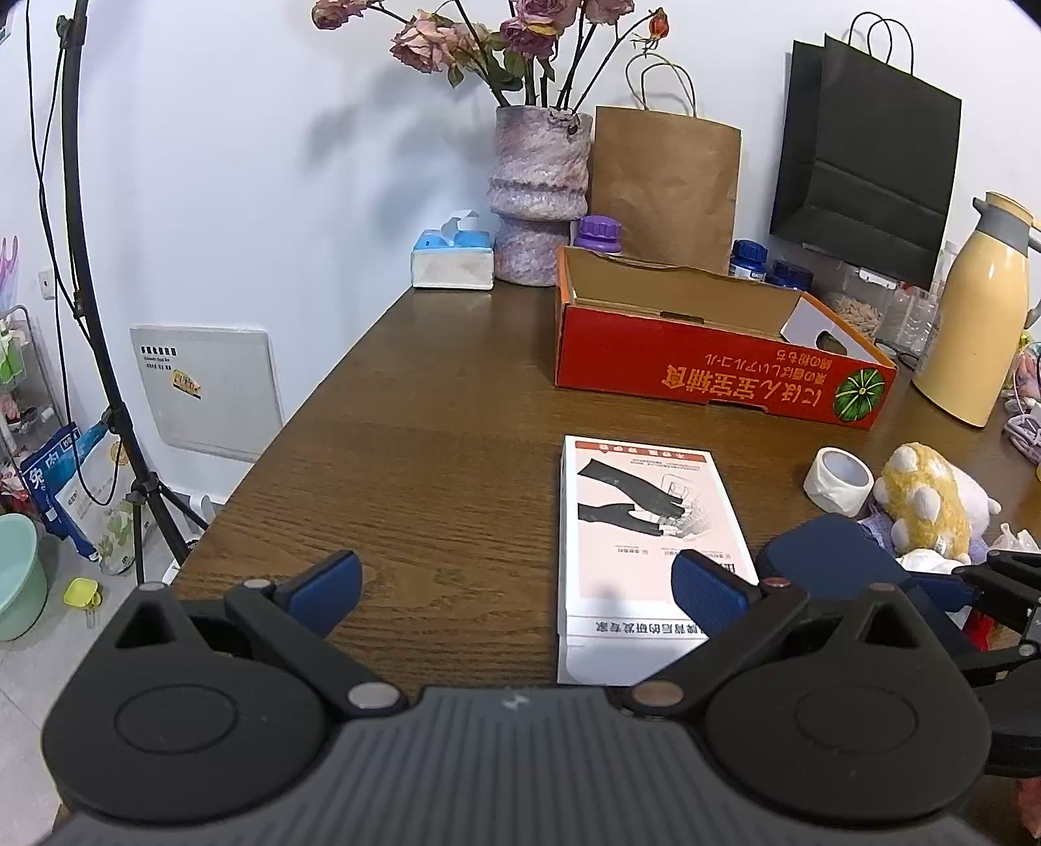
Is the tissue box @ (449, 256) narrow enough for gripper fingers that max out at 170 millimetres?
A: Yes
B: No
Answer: A
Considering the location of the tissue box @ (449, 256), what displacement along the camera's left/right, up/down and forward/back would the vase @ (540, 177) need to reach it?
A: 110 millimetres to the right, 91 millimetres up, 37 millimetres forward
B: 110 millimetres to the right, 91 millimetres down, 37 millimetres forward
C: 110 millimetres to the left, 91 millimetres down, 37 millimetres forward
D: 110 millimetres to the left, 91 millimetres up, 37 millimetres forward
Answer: C
